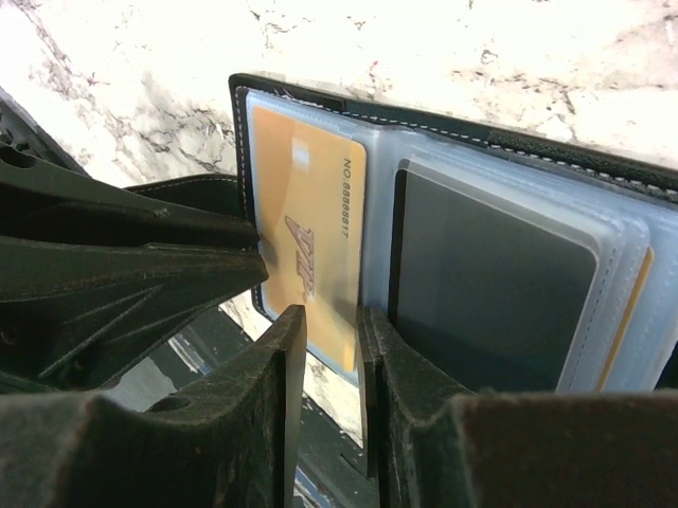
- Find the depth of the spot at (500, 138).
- 10.5 centimeters, roughly.
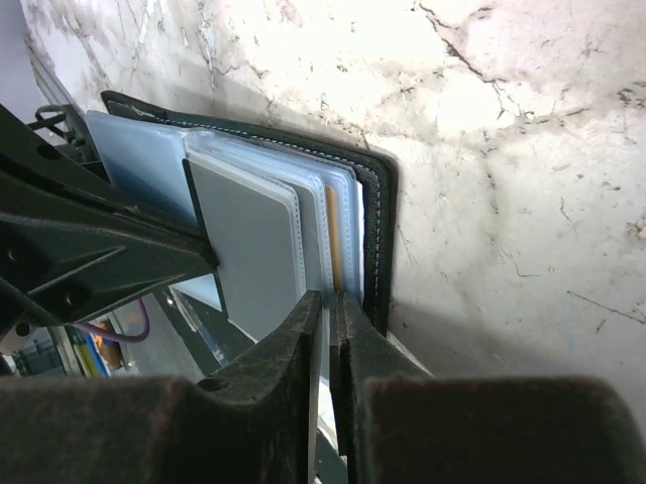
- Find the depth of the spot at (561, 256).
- 8.8 centimeters, roughly.
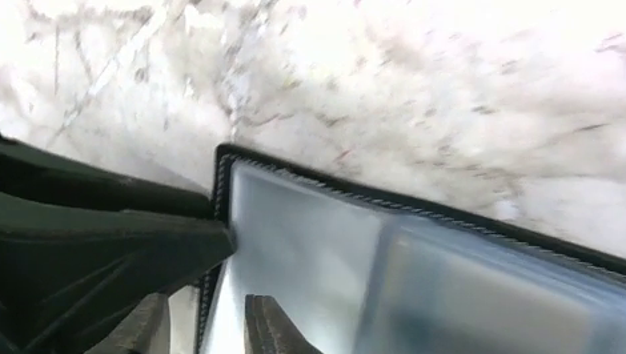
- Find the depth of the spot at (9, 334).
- 16.1 centimeters, roughly.
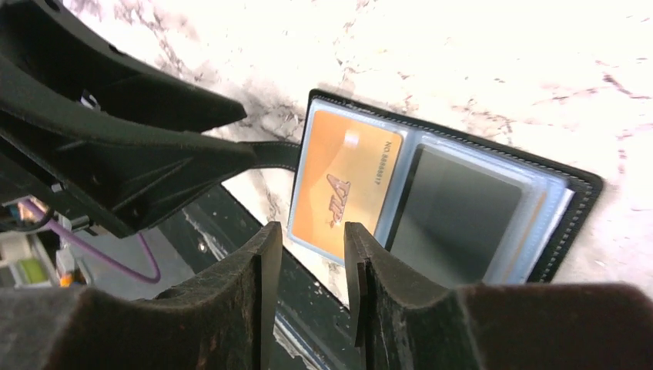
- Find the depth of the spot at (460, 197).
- 15.8 centimeters, roughly.
